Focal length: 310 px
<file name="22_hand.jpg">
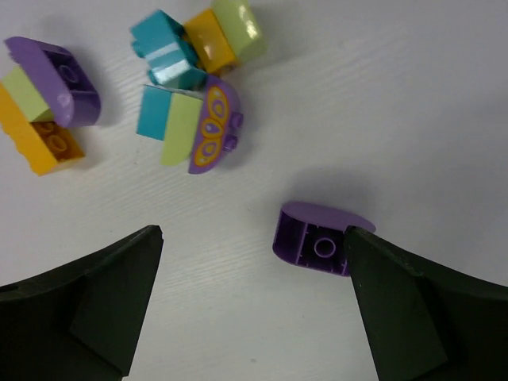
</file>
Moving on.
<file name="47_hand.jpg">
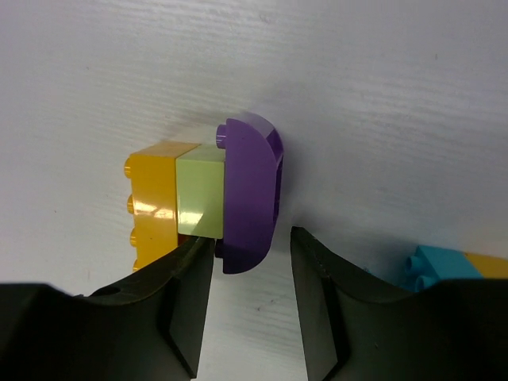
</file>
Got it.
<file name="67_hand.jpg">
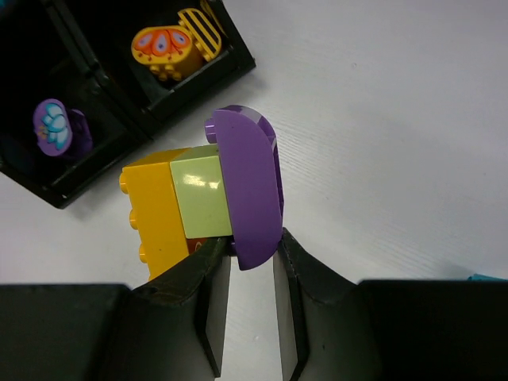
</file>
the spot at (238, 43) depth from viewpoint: 26.9 cm
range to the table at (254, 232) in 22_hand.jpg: 24.1 cm
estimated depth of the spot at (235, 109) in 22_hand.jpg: 19.9 cm
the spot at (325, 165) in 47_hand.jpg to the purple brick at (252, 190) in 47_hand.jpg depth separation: 2.8 cm
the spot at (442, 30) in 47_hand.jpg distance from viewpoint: 11.7 cm
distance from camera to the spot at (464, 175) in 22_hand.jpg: 21.2 cm
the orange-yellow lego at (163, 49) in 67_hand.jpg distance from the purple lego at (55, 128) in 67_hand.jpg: 13.5 cm
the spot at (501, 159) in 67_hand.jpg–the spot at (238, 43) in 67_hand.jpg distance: 23.7 cm
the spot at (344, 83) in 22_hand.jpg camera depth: 20.6 cm
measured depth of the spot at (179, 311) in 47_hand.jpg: 8.6 cm
